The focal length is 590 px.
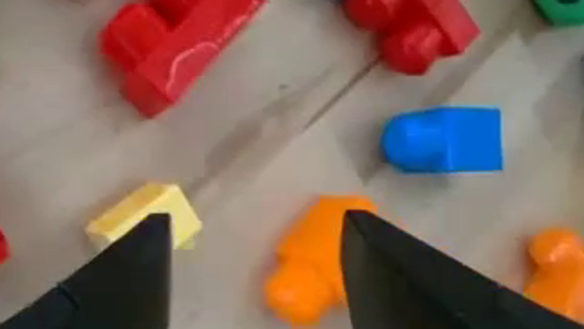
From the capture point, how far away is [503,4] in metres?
0.37

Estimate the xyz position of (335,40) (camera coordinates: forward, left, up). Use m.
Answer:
(0.295, -0.021, 0.062)

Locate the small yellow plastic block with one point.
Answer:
(141, 210)

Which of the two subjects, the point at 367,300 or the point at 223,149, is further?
the point at 223,149

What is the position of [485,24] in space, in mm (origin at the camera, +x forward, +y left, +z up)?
(360, -112, 83)

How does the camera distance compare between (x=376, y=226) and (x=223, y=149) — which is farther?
(x=223, y=149)

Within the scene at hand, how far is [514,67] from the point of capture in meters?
0.37

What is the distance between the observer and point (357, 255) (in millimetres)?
100

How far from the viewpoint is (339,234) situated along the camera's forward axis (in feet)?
0.84

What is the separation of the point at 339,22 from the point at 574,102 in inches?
7.61

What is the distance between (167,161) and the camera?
9.53 inches

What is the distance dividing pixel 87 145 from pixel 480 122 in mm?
192

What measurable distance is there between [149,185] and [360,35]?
0.14m

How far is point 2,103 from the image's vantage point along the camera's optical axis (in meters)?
0.20

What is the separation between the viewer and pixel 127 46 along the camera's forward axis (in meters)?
0.21

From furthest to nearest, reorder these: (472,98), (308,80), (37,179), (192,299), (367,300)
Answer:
(472,98), (308,80), (192,299), (37,179), (367,300)

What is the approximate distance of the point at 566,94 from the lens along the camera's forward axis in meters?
0.40

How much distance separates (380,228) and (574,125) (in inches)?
13.63
